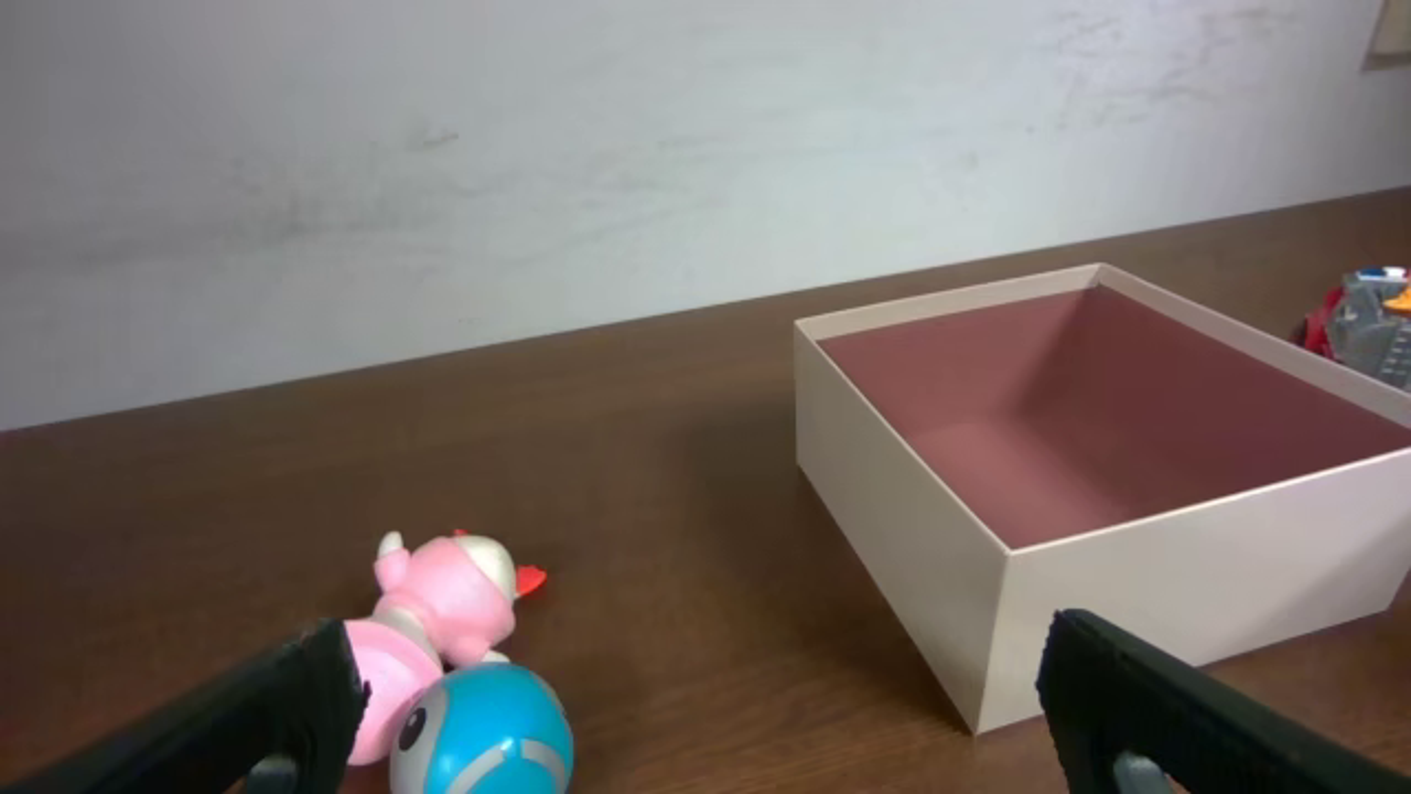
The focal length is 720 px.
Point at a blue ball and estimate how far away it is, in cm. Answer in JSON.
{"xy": [488, 739], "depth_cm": 22.1}
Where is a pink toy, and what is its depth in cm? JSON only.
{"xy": [431, 607], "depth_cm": 29.7}
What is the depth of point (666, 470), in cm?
43.4
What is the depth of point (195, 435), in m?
0.526
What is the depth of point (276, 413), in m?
0.546
